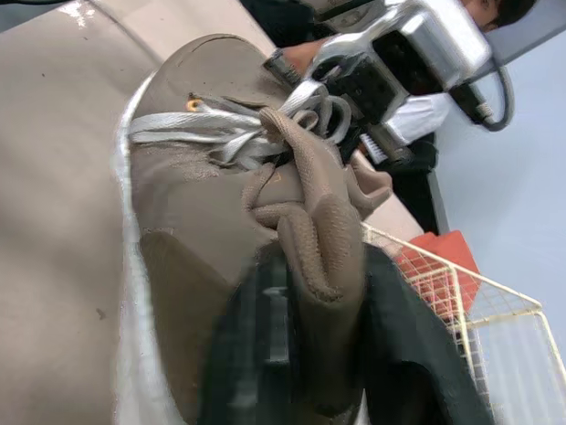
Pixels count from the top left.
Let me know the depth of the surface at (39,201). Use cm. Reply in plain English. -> About 24.7cm.
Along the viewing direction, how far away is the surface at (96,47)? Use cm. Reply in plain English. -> It's about 34.2cm away.
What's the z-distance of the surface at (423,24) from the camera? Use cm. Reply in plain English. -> Estimated at 16.8cm.
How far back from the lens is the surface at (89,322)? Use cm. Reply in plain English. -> It's roughly 24.0cm from the lens.
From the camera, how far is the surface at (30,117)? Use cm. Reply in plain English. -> Approximately 26.5cm.
